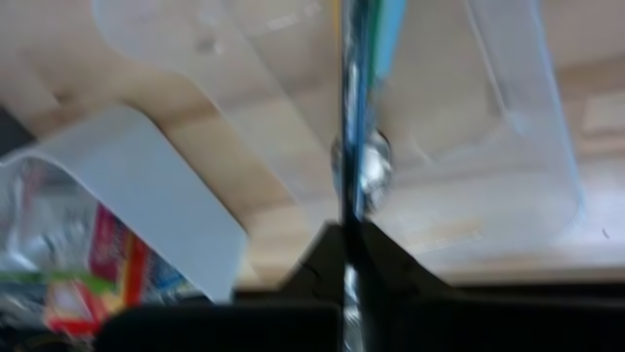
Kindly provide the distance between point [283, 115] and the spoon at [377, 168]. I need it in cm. about 7.7 cm
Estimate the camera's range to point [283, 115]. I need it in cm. about 22.9 cm
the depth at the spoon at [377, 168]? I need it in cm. about 20.7 cm
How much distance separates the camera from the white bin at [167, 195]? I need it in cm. about 24.5 cm
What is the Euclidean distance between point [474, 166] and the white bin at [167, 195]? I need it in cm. about 23.1 cm
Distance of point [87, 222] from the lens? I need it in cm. about 19.3 cm
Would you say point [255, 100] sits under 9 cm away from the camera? no
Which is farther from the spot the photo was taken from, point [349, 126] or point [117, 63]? point [117, 63]
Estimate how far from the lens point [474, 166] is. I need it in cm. about 22.4 cm
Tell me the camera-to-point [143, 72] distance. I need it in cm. about 22.7 cm
